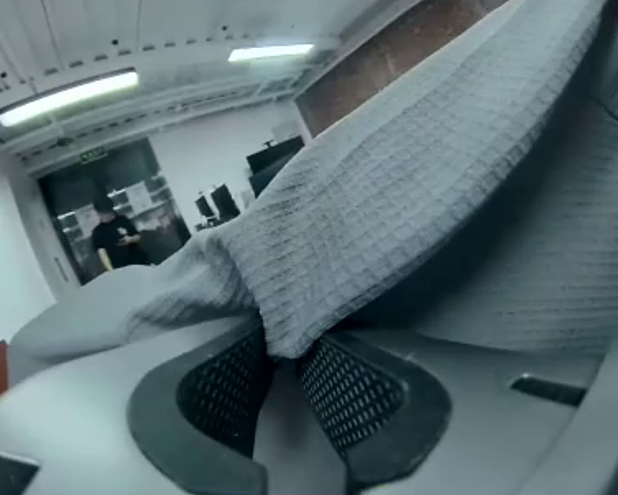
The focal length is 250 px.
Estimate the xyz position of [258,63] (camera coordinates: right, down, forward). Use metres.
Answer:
(-0.744, -2.841, 3.107)

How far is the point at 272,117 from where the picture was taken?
4485 mm

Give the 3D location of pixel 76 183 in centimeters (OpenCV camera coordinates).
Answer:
(-363.1, -81.5, 283.3)

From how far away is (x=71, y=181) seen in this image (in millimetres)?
2782

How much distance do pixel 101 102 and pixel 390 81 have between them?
4170 mm

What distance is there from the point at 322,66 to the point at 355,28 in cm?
95.6

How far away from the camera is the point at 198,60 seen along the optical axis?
6.647ft

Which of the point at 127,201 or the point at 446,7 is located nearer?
the point at 446,7

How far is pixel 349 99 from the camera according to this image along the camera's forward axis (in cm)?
393.9

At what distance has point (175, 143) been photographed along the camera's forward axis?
3.557 meters

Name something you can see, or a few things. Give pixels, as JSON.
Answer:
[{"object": "grey cloth", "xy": [298, 275]}]

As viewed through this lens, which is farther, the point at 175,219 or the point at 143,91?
the point at 175,219

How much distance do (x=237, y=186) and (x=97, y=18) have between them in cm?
332.0

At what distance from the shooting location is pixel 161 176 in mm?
3601

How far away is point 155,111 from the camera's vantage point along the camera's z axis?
3.047 m

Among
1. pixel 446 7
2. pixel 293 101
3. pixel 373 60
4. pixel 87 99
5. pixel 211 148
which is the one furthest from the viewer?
pixel 293 101

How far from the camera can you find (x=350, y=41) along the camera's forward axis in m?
3.198

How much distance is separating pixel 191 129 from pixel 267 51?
216.7 cm
